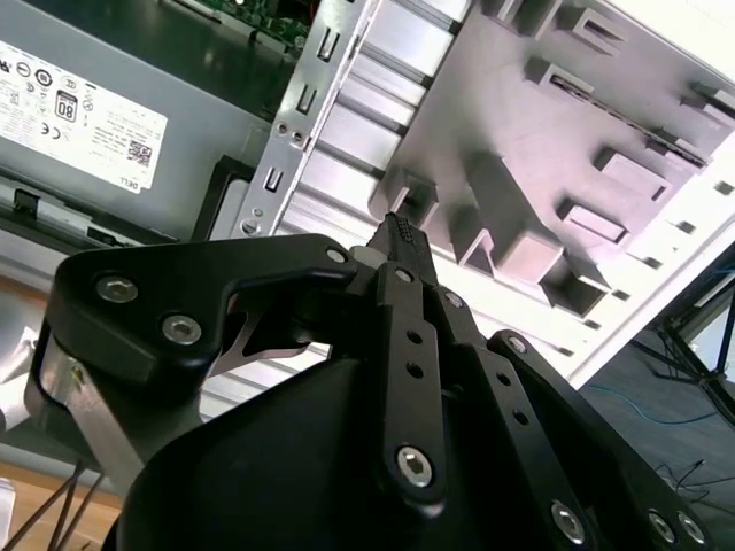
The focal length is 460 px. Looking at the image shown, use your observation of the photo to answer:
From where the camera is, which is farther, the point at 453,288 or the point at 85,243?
the point at 453,288

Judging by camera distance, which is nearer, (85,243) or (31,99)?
(31,99)

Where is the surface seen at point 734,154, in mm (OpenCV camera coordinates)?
(287, -92, 350)

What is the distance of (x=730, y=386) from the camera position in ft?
4.704

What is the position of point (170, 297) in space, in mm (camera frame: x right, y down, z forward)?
(-35, 5, 80)

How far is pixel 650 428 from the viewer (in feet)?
5.696

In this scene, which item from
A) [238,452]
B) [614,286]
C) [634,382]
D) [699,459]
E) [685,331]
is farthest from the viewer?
[699,459]

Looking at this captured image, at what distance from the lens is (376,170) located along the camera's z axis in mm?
371

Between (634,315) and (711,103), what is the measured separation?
20.3cm

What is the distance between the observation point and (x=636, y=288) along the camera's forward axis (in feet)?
1.373

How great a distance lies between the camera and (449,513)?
0.068 m

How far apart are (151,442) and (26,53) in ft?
0.654

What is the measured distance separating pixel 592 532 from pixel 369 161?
327mm

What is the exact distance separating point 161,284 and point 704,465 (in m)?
2.412

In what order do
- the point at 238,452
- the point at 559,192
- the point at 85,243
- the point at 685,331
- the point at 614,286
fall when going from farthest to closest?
the point at 685,331
the point at 614,286
the point at 559,192
the point at 85,243
the point at 238,452

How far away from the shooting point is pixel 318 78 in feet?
0.574

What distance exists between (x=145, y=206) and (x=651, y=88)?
0.344m

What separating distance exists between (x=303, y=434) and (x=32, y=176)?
8.65 inches

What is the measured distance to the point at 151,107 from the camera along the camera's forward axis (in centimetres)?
19.7

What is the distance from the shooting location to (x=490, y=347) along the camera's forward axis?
123 mm

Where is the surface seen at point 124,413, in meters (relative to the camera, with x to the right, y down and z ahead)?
(-0.038, 0.022, 0.071)

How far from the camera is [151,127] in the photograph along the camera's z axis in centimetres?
20.2

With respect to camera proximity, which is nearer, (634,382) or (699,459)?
(634,382)
